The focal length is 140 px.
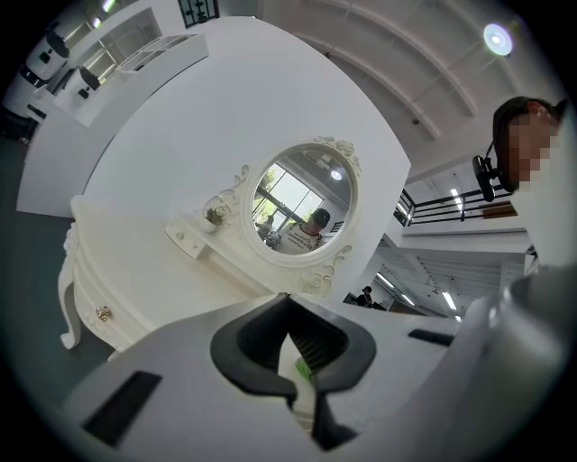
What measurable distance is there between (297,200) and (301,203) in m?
0.021

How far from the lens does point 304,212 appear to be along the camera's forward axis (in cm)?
62.3

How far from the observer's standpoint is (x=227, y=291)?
0.396 m

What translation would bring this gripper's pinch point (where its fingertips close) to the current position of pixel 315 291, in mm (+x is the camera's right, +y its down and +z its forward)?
(118, 228, 453)

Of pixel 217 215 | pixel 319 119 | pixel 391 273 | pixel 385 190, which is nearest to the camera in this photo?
pixel 217 215

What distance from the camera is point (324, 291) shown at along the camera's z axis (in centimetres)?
56.9

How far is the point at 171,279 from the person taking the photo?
254 millimetres

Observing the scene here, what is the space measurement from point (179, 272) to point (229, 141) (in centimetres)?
56.8

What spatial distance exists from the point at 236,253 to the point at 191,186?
13.96 inches

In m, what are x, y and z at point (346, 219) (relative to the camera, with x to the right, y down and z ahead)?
(0.288, -0.042, 0.630)

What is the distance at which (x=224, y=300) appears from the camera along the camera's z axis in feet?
1.109

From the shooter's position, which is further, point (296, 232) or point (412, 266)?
point (412, 266)

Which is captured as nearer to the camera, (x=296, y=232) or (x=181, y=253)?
(x=181, y=253)

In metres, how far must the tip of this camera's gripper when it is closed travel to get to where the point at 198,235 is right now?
0.426

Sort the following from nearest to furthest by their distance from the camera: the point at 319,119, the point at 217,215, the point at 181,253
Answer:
the point at 181,253 < the point at 217,215 < the point at 319,119

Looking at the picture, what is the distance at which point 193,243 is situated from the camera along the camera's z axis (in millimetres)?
404

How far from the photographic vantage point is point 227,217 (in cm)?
53.3

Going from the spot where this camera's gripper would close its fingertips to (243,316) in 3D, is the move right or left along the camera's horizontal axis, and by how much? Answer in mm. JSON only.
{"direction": "left", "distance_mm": 34}

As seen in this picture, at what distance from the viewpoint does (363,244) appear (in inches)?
25.00

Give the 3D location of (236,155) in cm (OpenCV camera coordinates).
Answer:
(-22.4, -32.1, 53.8)

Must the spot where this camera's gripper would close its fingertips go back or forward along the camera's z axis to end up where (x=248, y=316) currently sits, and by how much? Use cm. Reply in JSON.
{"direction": "back", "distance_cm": 3.9}

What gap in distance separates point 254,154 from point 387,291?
5.966 m

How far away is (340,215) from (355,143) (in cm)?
41.3

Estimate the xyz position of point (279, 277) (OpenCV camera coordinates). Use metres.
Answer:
(-0.035, 0.207, 0.552)

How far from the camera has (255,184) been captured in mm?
555

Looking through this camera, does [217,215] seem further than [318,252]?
No

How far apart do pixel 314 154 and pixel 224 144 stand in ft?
1.426
